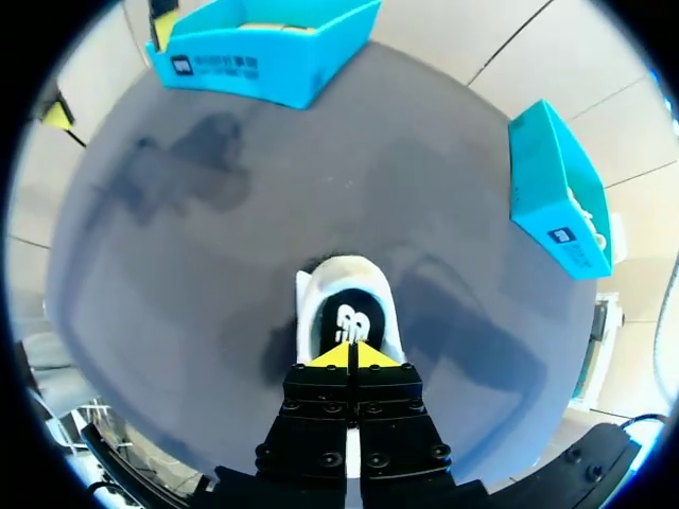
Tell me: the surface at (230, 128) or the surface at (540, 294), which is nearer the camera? the surface at (230, 128)
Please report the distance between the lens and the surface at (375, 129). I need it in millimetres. 303 mm
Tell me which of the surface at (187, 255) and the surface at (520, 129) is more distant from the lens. the surface at (520, 129)
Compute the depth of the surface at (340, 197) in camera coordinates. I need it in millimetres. 279 mm
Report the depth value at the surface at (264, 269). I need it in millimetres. 250 mm
